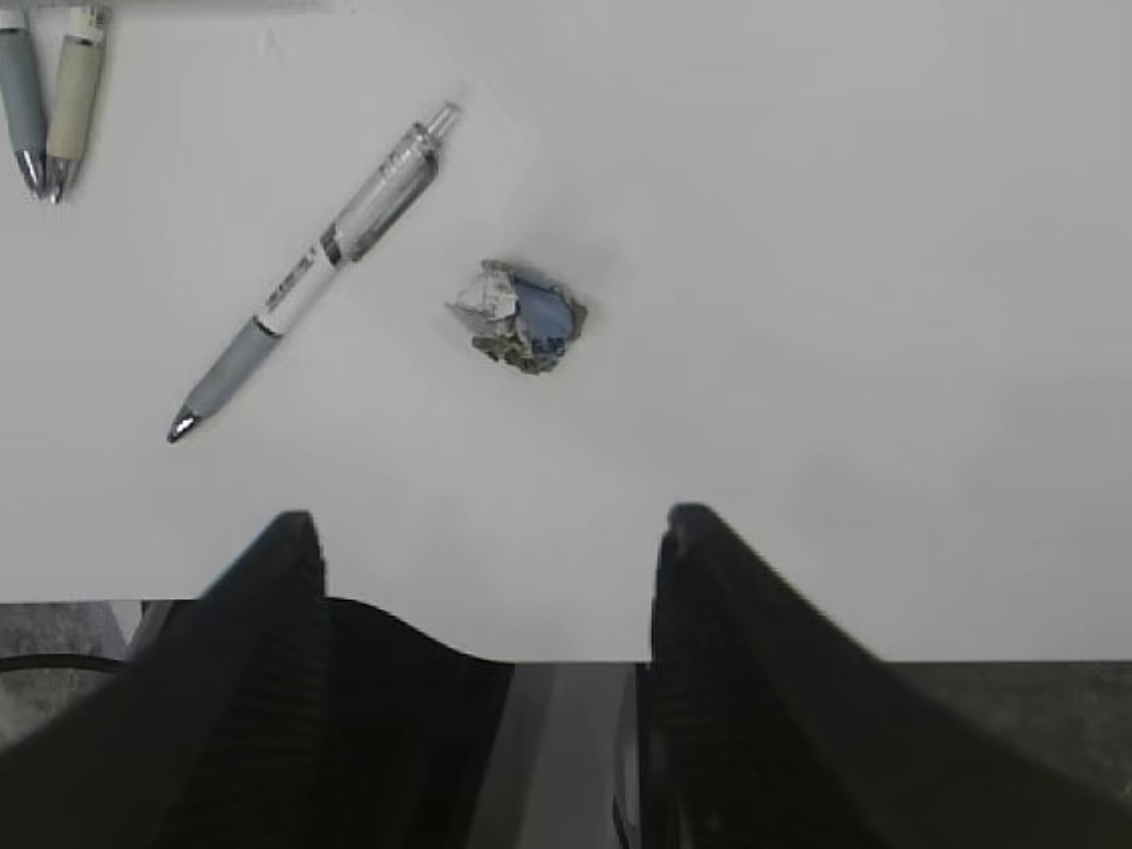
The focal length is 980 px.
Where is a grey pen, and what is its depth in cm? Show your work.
Position in the image: (411, 167)
Edges: (184, 435), (459, 109)
Size in the image = sqrt((459 - 184)**2 + (435 - 109)**2) = 426 px
Real size ~ 14.6 cm
Depth = focal length * real size / size in the image = 980 * 14.6 / 426 = 33.6 cm
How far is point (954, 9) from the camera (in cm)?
28.7
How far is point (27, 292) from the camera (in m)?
0.349
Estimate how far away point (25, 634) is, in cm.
135.5
